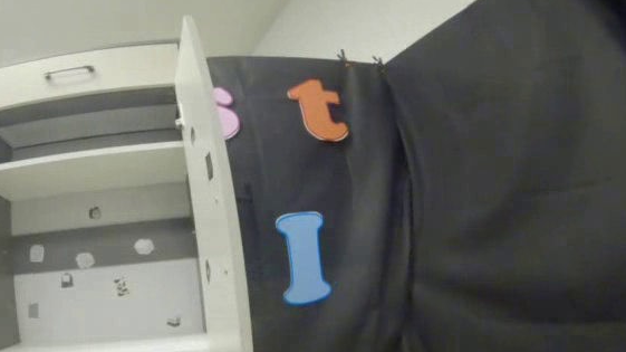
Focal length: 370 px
1. Would you say the surface at (191, 262) or the white shoe cabinet near (78, 167) is farther from the camera? Answer in a sentence.
In this photo, of the surface at (191, 262) and the white shoe cabinet near (78, 167), the more distant one is the surface at (191, 262).
2. Compute the depth of the surface at (113, 310) in camera coordinates. A rough figure will do. Answer in a sentence.
From the lens, the surface at (113, 310) is about 722mm away.
3. Estimate the distance that separates the surface at (113, 310) and the surface at (314, 66). A rough figure will do. Answer in a sentence.
In the real scene, the surface at (113, 310) and the surface at (314, 66) are separated by 1161mm, point to point.
4. How far away from the viewer does the surface at (296, 19) sit? A rough figure will do. Answer in a sentence.
The surface at (296, 19) has a depth from the camera of 2270mm.
